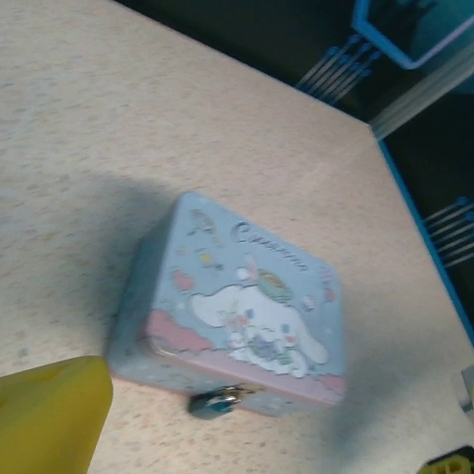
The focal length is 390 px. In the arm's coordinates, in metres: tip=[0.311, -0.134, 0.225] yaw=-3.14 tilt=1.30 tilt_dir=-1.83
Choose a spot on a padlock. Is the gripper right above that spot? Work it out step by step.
Padlock: at (214, 401)
Going straight down, the gripper lands: below the picture
Gap right in the picture ≈ 0.090 m
Gap up in the picture ≈ 0.056 m
Picture right, in the arm's axes = (cos(yaw), sin(yaw)) = (cos(-3.14), sin(-3.14)) = (-1.000, -0.002)
Picture up, in the arm's axes = (-sin(yaw), cos(yaw)) = (0.002, -1.000)
Move = gap right * picture right + gap up * picture up = 0.090 * (-1.000, -0.002) + 0.056 * (0.002, -1.000) = (-0.090, -0.056) m
New position = tip + move = (0.311, -0.134) + (-0.090, -0.056) = (0.221, -0.190) m
Length of the move = sqrt((-0.090)^2 + (-0.056)^2) = 0.106 m
Lined up (within 0.02 m)? 0.106 >= 0.02, so no
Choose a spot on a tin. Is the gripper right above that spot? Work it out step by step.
Tin: at (241, 297)
Going straight down, the gripper lands: below the picture
Gap right in the picture ≈ 0.073 m
Gap up in the picture ≈ 0.115 m
Picture right, in the arm's axes = (cos(yaw), sin(yaw)) = (cos(-3.14), sin(-3.14)) = (-1.000, -0.002)
Picture up, in the arm's axes = (-sin(yaw), cos(yaw)) = (0.002, -1.000)
Move = gap right * picture right + gap up * picture up = 0.073 * (-1.000, -0.002) + 0.115 * (0.002, -1.000) = (-0.073, -0.115) m
New position = tip + move = (0.311, -0.134) + (-0.073, -0.115) = (0.238, -0.249) m
Length of the move = sqrt((-0.073)^2 + (-0.115)^2) = 0.136 m
Lined up (within 0.02 m)? 0.136 >= 0.02, so no
